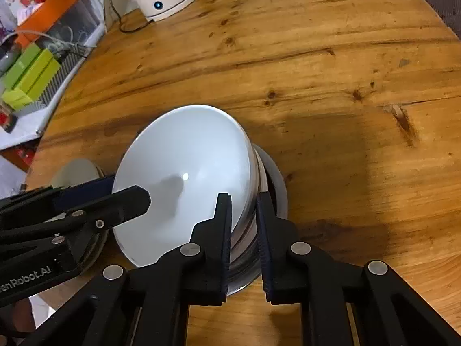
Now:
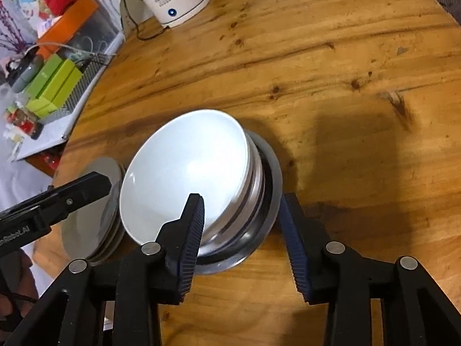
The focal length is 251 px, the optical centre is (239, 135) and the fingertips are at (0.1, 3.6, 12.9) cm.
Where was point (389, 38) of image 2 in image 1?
[391, 48]
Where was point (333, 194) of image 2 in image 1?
[335, 211]
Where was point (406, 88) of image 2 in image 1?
[409, 102]
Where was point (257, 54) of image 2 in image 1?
[250, 55]
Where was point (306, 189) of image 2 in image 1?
[306, 205]
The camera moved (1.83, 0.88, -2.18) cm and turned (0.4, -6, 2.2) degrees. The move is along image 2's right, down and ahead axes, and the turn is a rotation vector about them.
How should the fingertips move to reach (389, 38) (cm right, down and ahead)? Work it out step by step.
Match in image 1: (391, 48)
Lens distortion: large, but it mostly cancels out here
Without the rotation = (391, 48) rotated by (-0.4, 6, -2.2) degrees = (425, 37)
Parallax in x = 425 - 389 = 36 px
Pixels from centre = 425 - 239 = 186 px
Depth = (focal length · move right - pixels from centre · move ahead) / parallax = (251 · 1.83 - 186 · (-2.18)) / 36 = (459.33 - (-405.48)) / 36 = 864.81 / 36 = 24.0 cm
Right of the camera ≈ 17.6 cm
Down from the camera ≈ -11.4 cm
From the fingertips = (right, down, depth) - fingertips = (17.6, -11.4, 24.0) - (0.1, 3.6, 12.9) = (17.5, -15.0, 11.1) cm
If I closed now, would that point be between the fingertips? no
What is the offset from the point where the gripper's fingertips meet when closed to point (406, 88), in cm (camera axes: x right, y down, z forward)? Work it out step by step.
Match in image 1: (409, 102)
Lens distortion: large, but it mostly cancels out here
Without the rotation = (409, 102) rotated by (-0.4, 6, -2.2) degrees = (449, 94)
Parallax in x = 449 - 406 = 43 px
Pixels from centre = 449 - 239 = 210 px
Depth = (focal length · move right - pixels from centre · move ahead) / parallax = (251 · 1.83 - 210 · (-2.18)) / 43 = (459.33 - (-457.8)) / 43 = 917.13 / 43 = 21.3 cm
Right of the camera ≈ 17.1 cm
Down from the camera ≈ -4.8 cm
From the fingertips = (right, down, depth) - fingertips = (17.1, -4.8, 21.3) - (0.1, 3.6, 12.9) = (17.0, -8.4, 8.4) cm
If I closed now, would that point be between the fingertips? no
